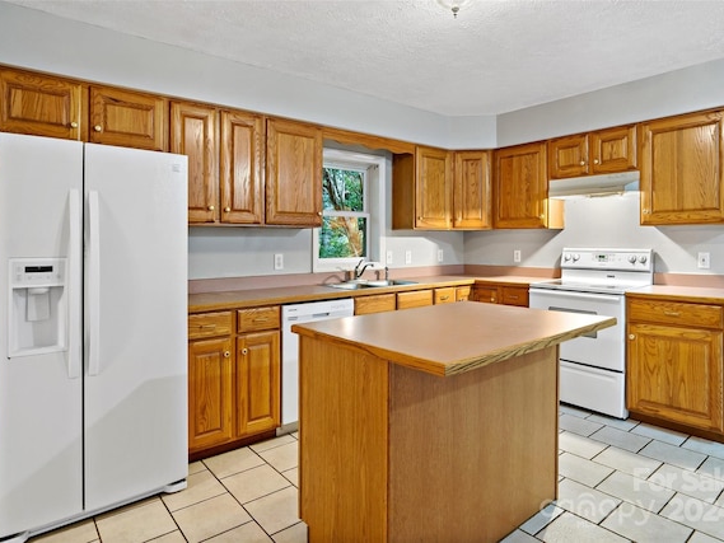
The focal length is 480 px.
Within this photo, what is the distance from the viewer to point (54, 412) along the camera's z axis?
203cm

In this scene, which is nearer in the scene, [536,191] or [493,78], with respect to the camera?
[493,78]

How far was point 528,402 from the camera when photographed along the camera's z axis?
83.2 inches

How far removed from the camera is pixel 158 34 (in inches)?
107

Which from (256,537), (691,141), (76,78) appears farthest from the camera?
(691,141)

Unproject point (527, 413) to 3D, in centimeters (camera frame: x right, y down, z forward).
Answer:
(73, 63, 211)

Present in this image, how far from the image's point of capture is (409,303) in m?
3.74

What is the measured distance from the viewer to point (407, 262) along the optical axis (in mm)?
4590

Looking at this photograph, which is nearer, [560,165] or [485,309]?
[485,309]

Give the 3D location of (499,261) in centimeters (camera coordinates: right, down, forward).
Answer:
(137, -10, 479)

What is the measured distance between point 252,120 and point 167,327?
1547 mm

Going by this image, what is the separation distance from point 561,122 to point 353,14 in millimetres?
2266

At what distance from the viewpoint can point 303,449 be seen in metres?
1.97

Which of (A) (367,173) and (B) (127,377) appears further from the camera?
(A) (367,173)

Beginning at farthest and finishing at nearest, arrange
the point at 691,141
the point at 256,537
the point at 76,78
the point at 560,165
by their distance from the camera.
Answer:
the point at 560,165 > the point at 691,141 > the point at 76,78 > the point at 256,537

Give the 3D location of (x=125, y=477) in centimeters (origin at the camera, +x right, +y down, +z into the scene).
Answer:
(-110, 96, 222)

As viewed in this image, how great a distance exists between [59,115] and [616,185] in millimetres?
3730

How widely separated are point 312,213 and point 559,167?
2136 millimetres

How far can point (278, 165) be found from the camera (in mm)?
3294

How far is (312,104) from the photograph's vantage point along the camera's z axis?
11.5ft

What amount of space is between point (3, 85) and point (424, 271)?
11.4 feet

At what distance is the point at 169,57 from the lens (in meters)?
2.84

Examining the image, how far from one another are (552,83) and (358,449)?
315 centimetres
